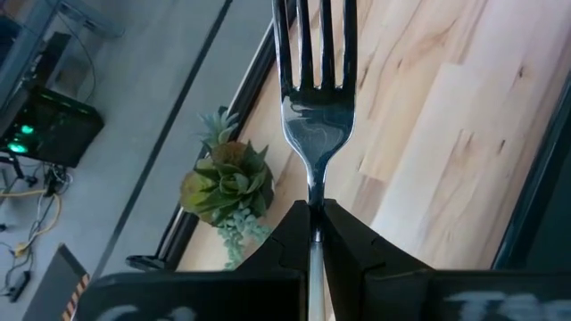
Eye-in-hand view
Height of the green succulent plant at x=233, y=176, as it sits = 10.6 cm.
